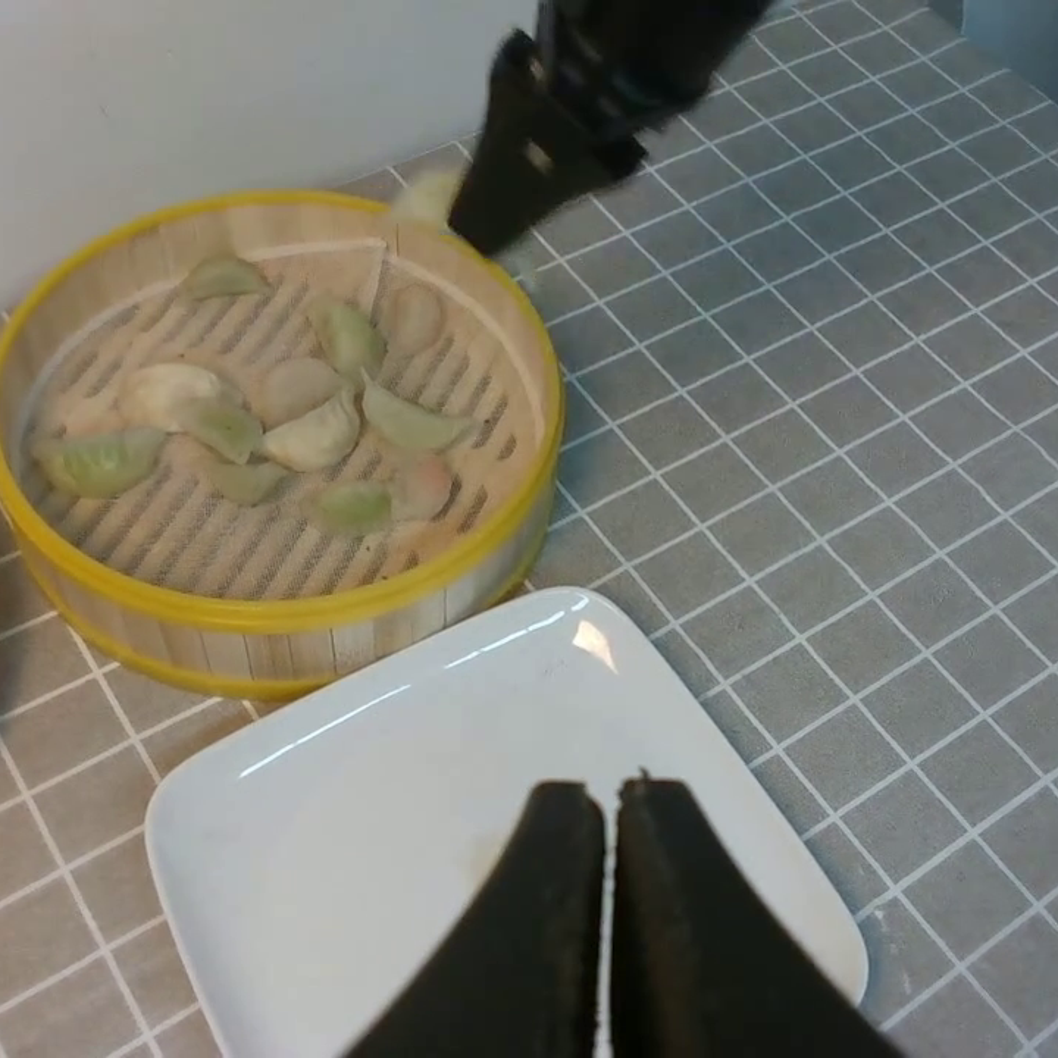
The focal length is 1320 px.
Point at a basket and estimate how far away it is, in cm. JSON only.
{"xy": [243, 604], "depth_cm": 52.9}
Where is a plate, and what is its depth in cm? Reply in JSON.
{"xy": [334, 817], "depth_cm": 55.1}
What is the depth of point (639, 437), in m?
0.713
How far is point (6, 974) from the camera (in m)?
0.510
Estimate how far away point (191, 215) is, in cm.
66.2
